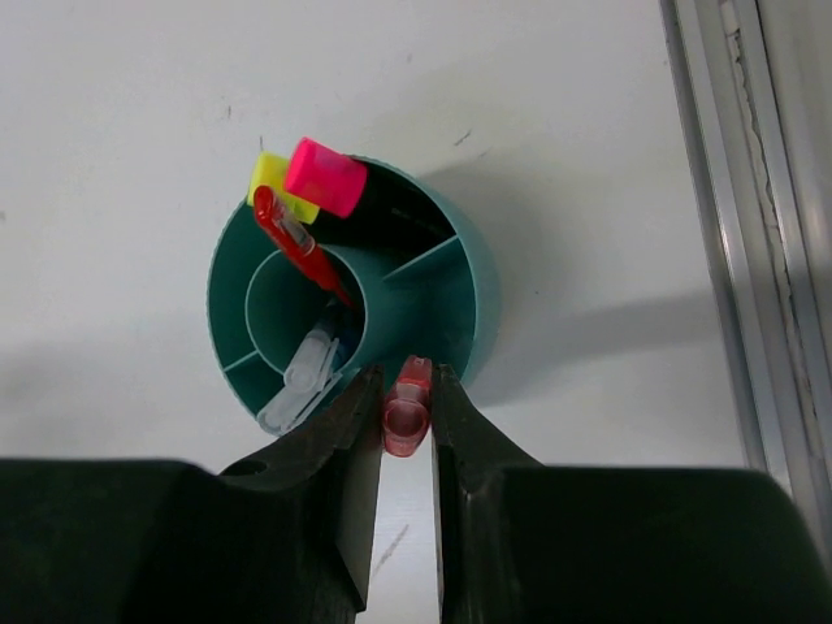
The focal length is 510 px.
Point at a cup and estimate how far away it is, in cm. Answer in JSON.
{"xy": [477, 293], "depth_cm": 22.2}
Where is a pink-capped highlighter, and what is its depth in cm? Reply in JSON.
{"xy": [328, 176], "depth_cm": 22.7}
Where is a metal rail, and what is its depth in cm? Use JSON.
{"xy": [736, 194], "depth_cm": 29.3}
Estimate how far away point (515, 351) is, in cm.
31.7
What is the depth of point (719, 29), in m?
0.31
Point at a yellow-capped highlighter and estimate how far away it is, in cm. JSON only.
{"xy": [269, 174], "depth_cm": 23.4}
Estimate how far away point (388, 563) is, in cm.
35.3
